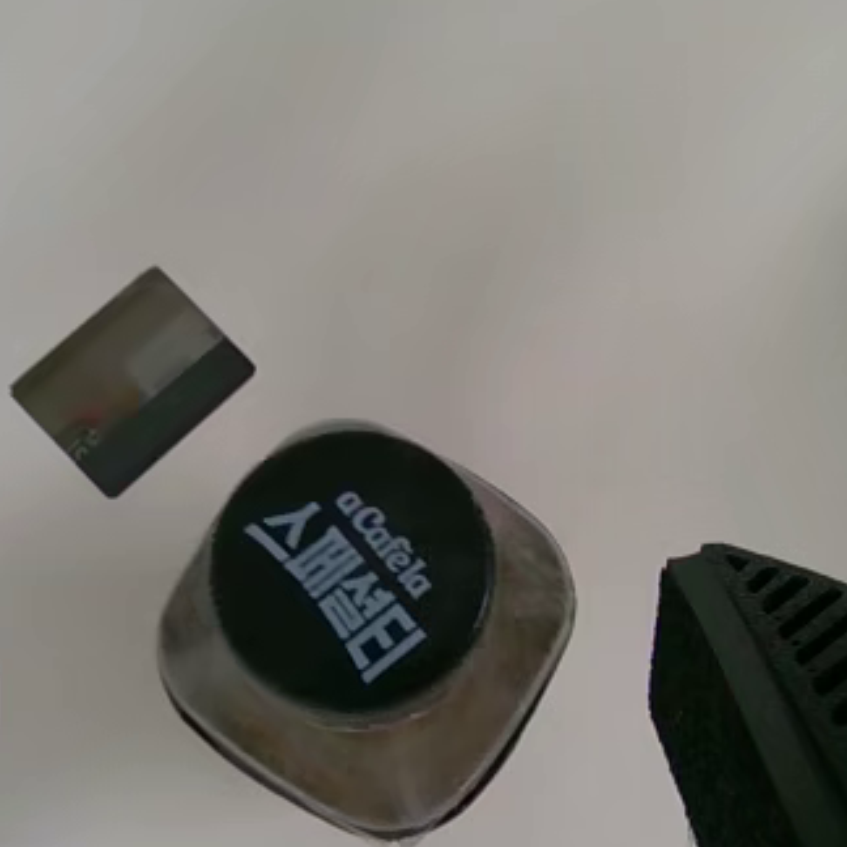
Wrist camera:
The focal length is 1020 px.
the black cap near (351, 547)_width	37mm
